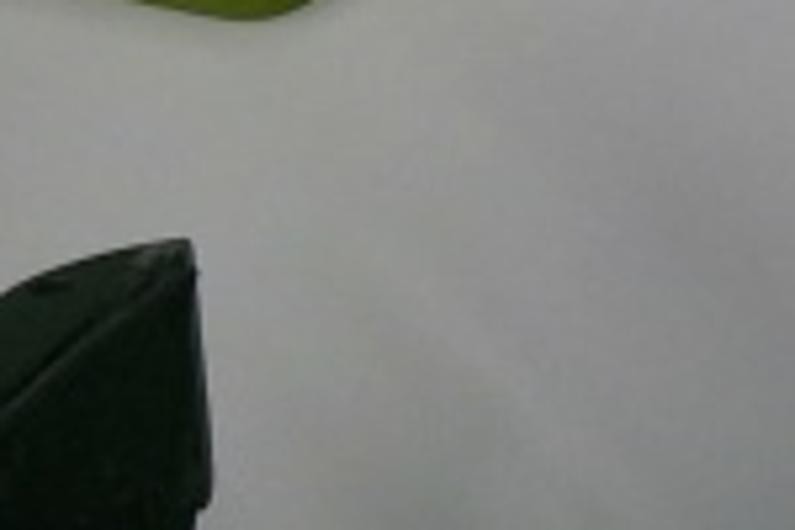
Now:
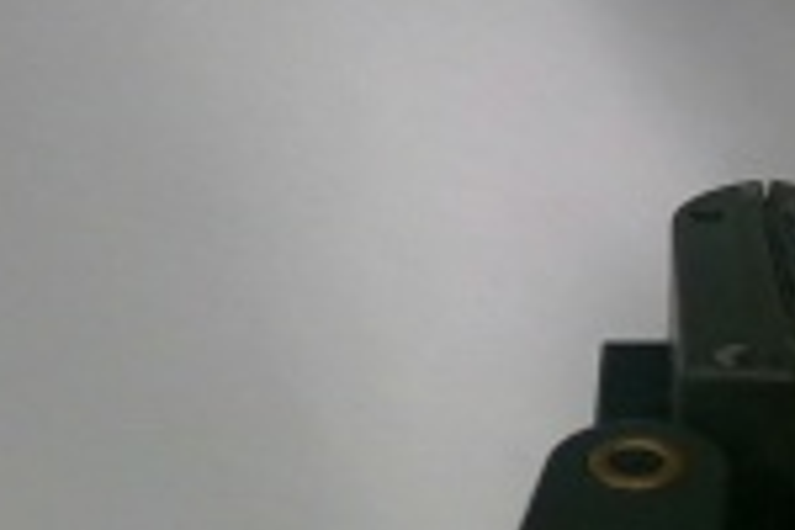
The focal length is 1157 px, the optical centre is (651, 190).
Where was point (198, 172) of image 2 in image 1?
out of view
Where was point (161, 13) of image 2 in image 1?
out of view
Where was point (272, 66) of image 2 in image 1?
out of view
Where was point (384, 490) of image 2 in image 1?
out of view
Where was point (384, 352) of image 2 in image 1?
out of view
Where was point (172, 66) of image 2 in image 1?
out of view
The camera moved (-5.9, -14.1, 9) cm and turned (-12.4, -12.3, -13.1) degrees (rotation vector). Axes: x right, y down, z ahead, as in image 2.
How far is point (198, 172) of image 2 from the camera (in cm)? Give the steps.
In image 1: out of view, so can't triangulate
Depth by eye ≈ 13.5 cm
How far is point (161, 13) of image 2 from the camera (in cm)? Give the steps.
In image 1: out of view, so can't triangulate
Depth by eye ≈ 14.5 cm
